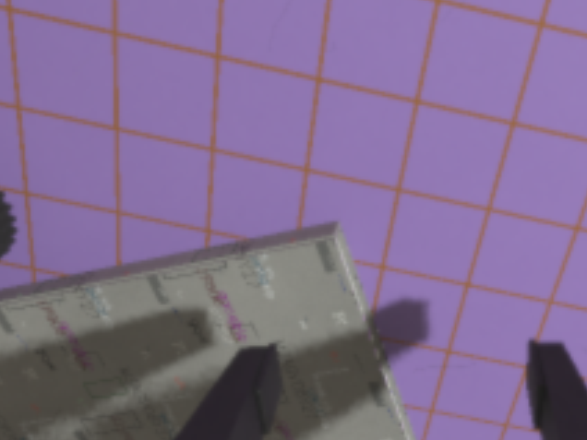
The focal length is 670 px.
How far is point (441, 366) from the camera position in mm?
213

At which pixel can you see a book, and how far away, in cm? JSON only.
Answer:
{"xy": [62, 427], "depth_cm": 24.7}

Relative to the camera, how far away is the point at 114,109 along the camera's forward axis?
7.80 inches

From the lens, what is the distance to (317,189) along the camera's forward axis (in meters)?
0.195

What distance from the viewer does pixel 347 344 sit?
0.205m
